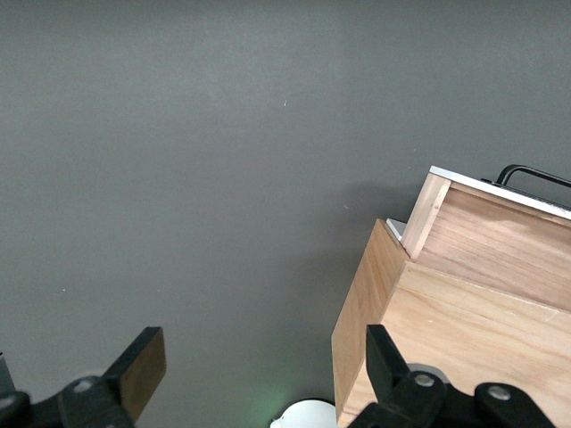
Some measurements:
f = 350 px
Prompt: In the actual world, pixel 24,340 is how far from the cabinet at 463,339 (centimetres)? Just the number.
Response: 85.7

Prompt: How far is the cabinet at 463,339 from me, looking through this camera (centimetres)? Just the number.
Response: 42.5

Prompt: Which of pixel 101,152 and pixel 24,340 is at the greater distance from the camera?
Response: pixel 24,340

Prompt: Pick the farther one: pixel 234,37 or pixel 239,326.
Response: pixel 239,326

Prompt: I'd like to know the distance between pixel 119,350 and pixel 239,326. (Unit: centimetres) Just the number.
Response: 27.3

